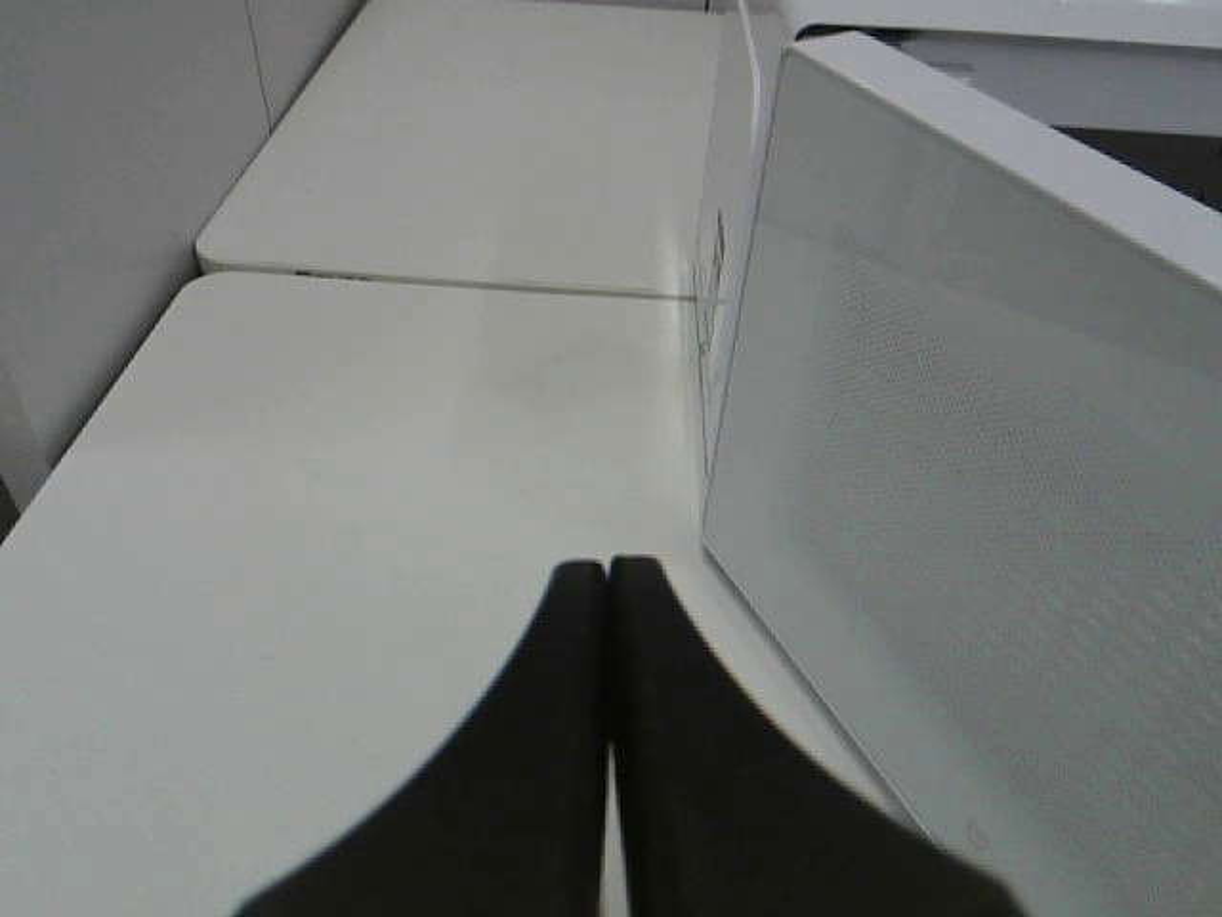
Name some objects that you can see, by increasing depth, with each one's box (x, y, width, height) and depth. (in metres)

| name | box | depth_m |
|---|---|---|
| gray partition panel | [706, 55, 516, 862] | 0.302 |
| gray partition panel | [0, 0, 267, 460] | 0.597 |

